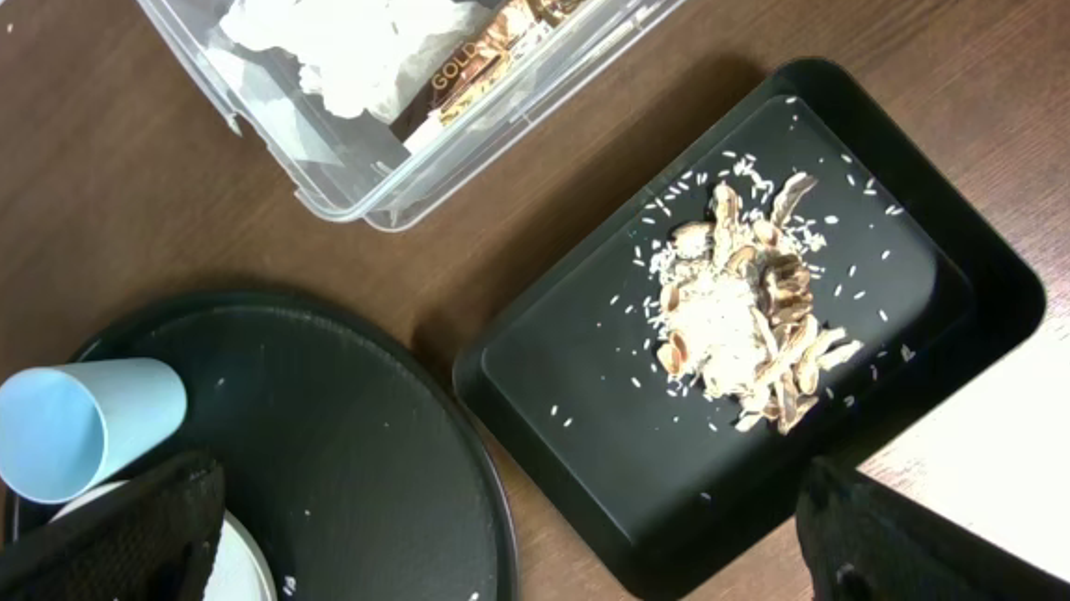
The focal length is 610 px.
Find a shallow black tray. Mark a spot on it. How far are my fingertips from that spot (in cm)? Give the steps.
Where the fingertips would meet: pixel (505, 485), depth ≈ 9.5 cm
Shallow black tray: pixel (670, 488), depth ≈ 36.8 cm
Forward = object depth - fingertip depth = 36.8 - 9.5 = 27.3 cm
Right of the fingertips ≈ 10.1 cm
Down from the fingertips ≈ 10.2 cm
Total distance = √(forward² + right² + down²) = √(27.3² + 10.1² + 10.2²) = 30.8 cm
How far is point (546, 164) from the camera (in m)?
0.38
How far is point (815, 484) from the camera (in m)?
0.09
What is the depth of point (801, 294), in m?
0.34
